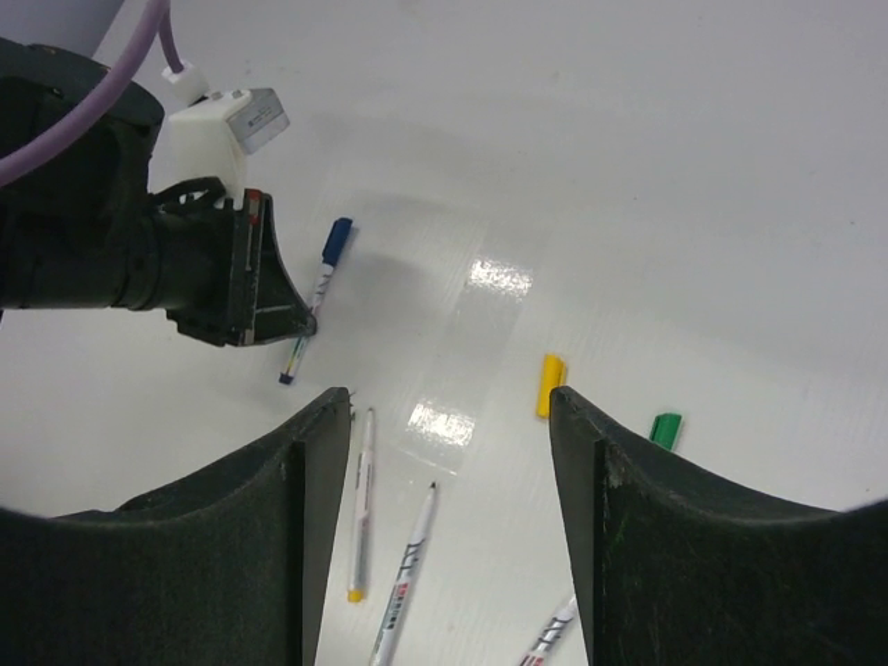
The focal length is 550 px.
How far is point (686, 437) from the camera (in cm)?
33.5
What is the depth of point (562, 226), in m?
0.396
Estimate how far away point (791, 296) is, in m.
0.338
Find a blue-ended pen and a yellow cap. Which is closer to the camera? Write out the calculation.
Blue-ended pen: at (340, 229), depth ≈ 44.1 cm
Yellow cap: at (557, 371), depth ≈ 36.1 cm
Comparison: 36.1 < 44.1
Answer: yellow cap
